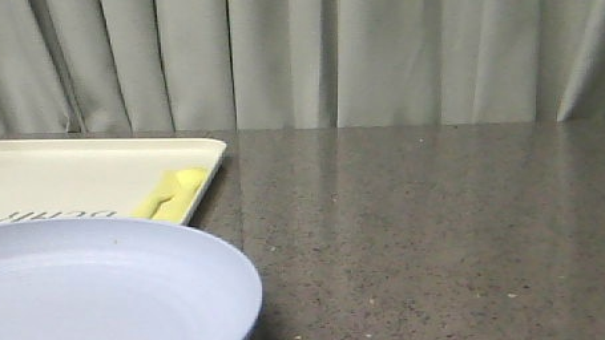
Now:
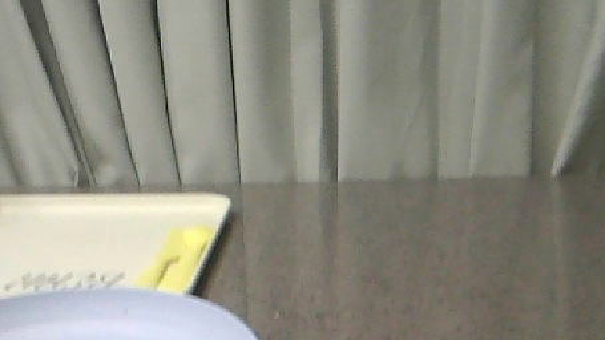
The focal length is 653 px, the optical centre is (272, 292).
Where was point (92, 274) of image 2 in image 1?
[82, 212]
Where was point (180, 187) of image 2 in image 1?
[174, 134]
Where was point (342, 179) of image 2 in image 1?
[341, 126]
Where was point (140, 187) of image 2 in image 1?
[133, 134]
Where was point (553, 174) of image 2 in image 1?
[559, 120]
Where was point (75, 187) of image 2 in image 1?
[66, 134]
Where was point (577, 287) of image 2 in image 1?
[585, 222]
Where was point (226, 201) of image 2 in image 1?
[222, 145]
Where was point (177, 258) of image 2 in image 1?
[170, 196]
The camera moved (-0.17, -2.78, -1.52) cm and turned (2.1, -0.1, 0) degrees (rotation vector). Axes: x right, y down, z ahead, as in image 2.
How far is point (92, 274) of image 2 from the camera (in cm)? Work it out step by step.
In image 1: (82, 212)
Lens distortion: small
With the camera's turn undone = (82, 212) rotated by (-2.1, 0.1, 0) degrees = (84, 236)
Parallax in y = 236 − 274 = -38 px
Pixels from centre = 236 − 292 = -56 px
Depth = (focal length × move down − pixels from centre × move ahead) ÷ parallax = (653 × (-2.78) − (-56) × (-1.52)) ÷ (-38) = (-1815.34 − 85.12) ÷ (-38) = -1900.46 ÷ (-38) = 50.0 cm
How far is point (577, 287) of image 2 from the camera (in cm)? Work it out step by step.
In image 1: (585, 222)
Lens distortion: small
With the camera's turn undone = (585, 222) rotated by (-2.1, 0.1, 0) degrees = (585, 246)
Parallax in y = 246 − 287 = -41 px
Pixels from centre = 246 − 292 = -46 px
Depth = (focal length × move down − pixels from centre × move ahead) ÷ parallax = (653 × (-2.78) − (-46) × (-1.52)) ÷ (-41) = (-1815.34 − 69.92) ÷ (-41) = -1885.26 ÷ (-41) = 46.0 cm
